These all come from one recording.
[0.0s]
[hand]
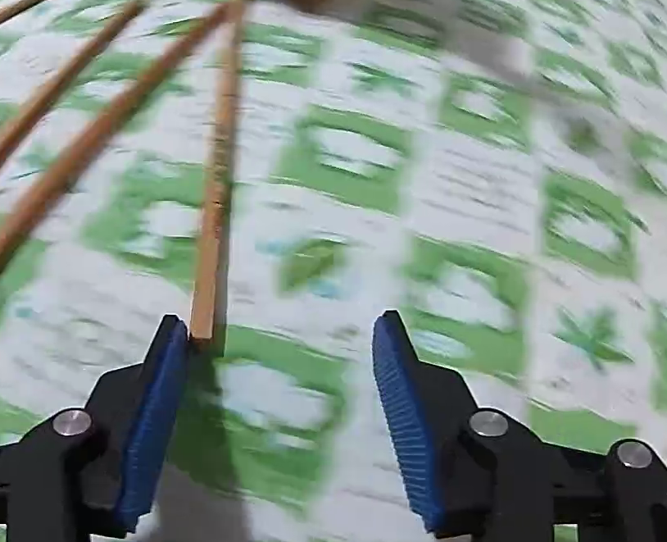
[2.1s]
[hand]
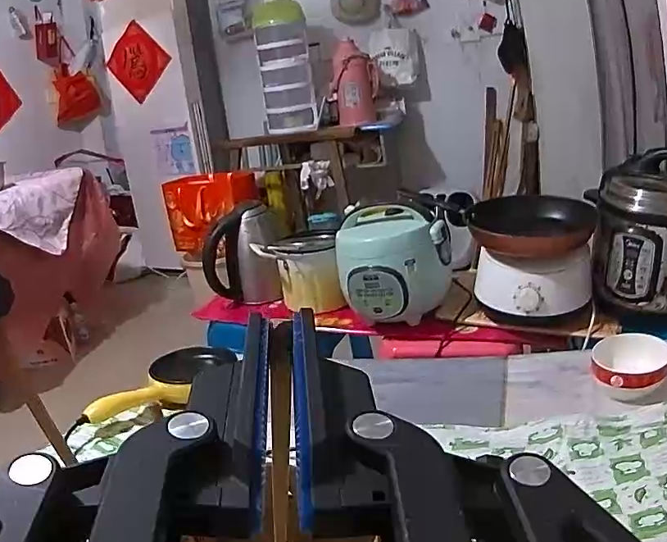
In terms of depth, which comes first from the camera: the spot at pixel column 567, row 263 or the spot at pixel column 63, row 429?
spot at pixel column 567, row 263
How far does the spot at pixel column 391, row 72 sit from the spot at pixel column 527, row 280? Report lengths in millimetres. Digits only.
1649
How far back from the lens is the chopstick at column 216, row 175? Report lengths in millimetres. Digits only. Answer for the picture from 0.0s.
159
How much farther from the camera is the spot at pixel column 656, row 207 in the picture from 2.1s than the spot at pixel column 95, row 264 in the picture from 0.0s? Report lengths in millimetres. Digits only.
590
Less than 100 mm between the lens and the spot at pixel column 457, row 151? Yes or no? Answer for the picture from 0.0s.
no
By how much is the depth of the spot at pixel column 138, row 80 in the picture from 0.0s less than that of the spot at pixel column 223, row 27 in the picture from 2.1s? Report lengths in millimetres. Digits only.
2232
